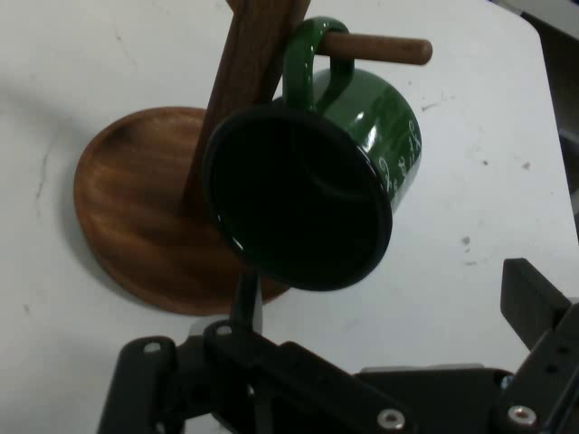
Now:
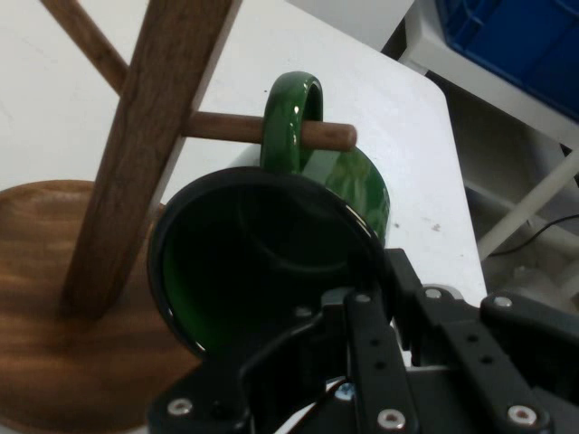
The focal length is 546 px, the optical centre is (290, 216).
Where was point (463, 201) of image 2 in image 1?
[558, 142]
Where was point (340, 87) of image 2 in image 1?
[434, 30]
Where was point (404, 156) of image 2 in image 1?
[497, 98]
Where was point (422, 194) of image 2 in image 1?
[514, 134]
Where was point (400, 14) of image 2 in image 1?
out of view
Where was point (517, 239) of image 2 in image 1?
out of view
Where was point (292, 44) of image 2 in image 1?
out of view
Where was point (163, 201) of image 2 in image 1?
hidden
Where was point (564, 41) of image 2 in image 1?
out of view
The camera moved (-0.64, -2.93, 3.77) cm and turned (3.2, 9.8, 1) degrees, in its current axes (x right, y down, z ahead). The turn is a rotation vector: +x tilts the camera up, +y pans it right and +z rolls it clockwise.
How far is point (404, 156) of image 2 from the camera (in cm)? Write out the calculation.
Match in image 1: (497, 98)
Lens distortion: small
Without the rotation = (497, 98) rotated by (-3.2, -9.8, -1) degrees = (393, 132)
Parallax in y = 132 - 156 = -24 px
Pixels from centre = 132 - 216 = -84 px
Depth = (focal length * move down - pixels from centre * move ahead) / parallax = (546 * (-2.93) - (-84) * 3.77) / (-24) = (-1599.78 - (-316.68)) / (-24) = -1283.1 / (-24) = 53.5 cm
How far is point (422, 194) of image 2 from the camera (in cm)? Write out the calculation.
Match in image 1: (514, 134)
Lens distortion: small
Without the rotation = (514, 134) rotated by (-3.2, -9.8, -1) degrees = (409, 166)
Parallax in y = 166 - 194 = -28 px
Pixels from centre = 166 - 216 = -50 px
Depth = (focal length * move down - pixels from centre * move ahead) / parallax = (546 * (-2.93) - (-50) * 3.77) / (-28) = (-1599.78 - (-188.5)) / (-28) = -1411.28 / (-28) = 50.4 cm
